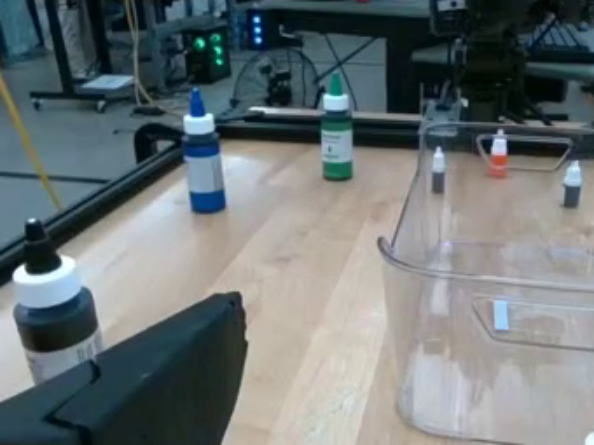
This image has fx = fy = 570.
Q1. Please determine whether point (490, 163) is closer to the camera than point (147, 346).
A1. No.

Q2. how far away is point (400, 266) from the camera in this shot
Give it in centimetres.
A2. About 26.0 centimeters from the camera.

Q3. farther from camera: point (128, 397) than point (20, 274)?
A3. No.

Q4. Based on this photo, what's the distance between point (325, 306) and point (20, 274) in centimetres?
A4. The distance is about 19.5 centimeters.

Q5. What is the distance between the camera and point (325, 306) in centimetres?
A5. Approximately 40.9 centimeters.

Q6. How far off is point (252, 225) from whoever took this picture in centimetres?
A6. Around 53.5 centimeters.

